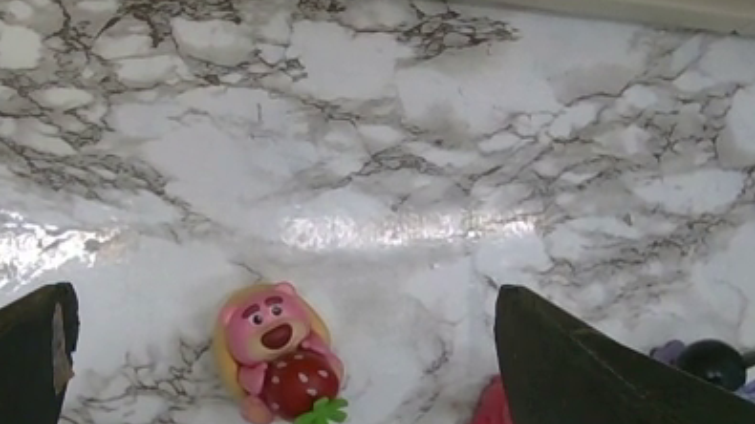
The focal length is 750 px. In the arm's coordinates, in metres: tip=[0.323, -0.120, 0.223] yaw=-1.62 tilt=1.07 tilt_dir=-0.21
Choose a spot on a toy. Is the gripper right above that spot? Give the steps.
Toy: pixel (278, 363)
Where the gripper would land: (183, 324)
Error right in the image ≈ 0.035 m
Error up in the image ≈ -0.017 m
Image right, in the arm's axes = (cos(yaw), sin(yaw)) = (cos(-1.62), sin(-1.62)) = (-0.049, -0.999)
Image up, in the arm's axes = (-sin(yaw), cos(yaw)) = (0.999, -0.049)
Move = error right * image right + error up * image up = 0.035 * (-0.049, -0.999) + (-0.017) * (0.999, -0.049) = (-0.019, -0.034) m
New position = tip + move = (0.323, -0.120) + (-0.019, -0.034) = (0.304, -0.154) m
Length of the move = sqrt((-0.019)^2 + (-0.034)^2) = 0.039 m
Lined up (within 0.02 m)? 0.039 >= 0.02, so no
